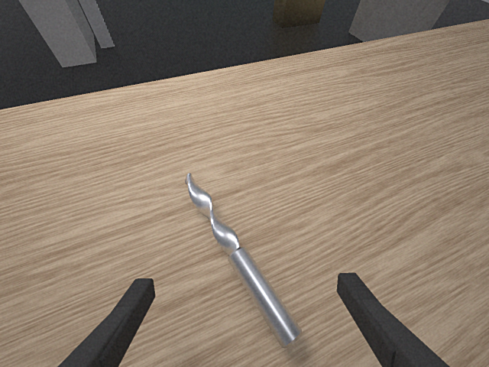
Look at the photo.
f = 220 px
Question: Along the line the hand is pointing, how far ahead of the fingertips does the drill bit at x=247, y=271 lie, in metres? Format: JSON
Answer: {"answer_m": 0.019}

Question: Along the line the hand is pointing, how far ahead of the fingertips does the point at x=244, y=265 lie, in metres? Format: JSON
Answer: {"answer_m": 0.021}

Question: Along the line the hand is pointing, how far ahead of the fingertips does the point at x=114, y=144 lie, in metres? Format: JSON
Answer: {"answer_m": 0.098}

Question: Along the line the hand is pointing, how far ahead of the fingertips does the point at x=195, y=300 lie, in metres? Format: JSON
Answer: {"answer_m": 0.018}

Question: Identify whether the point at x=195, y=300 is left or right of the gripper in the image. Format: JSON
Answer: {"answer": "left"}

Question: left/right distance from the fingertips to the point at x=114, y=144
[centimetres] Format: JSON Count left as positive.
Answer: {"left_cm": 10.4}

